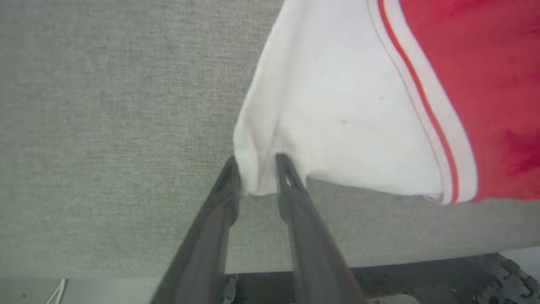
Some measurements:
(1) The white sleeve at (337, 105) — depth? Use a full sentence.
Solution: The white sleeve at (337, 105) sits 4.4 in from the camera.
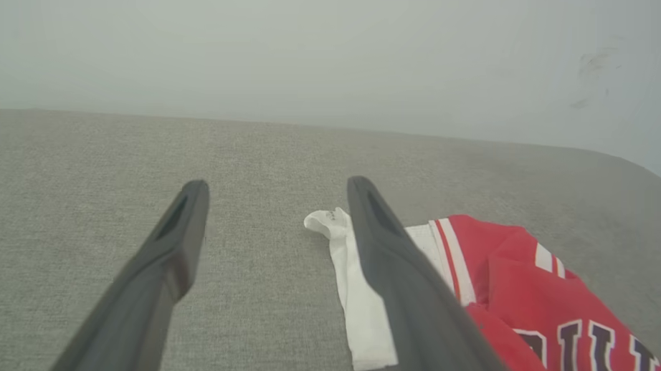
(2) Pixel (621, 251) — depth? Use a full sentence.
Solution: Pixel (621, 251) sits 14.3 in from the camera.
